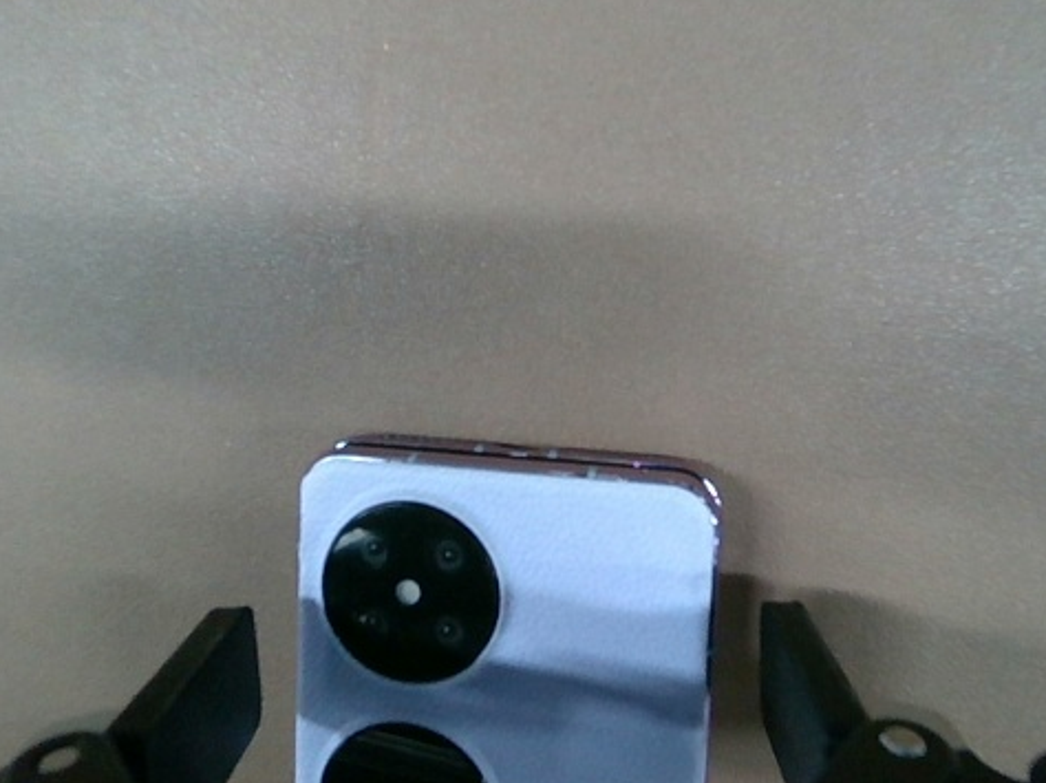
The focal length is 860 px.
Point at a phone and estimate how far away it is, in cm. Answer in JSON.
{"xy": [508, 598], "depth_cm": 14.2}
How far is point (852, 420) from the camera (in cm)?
14.8
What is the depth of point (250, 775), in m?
0.170
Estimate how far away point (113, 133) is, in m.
0.167
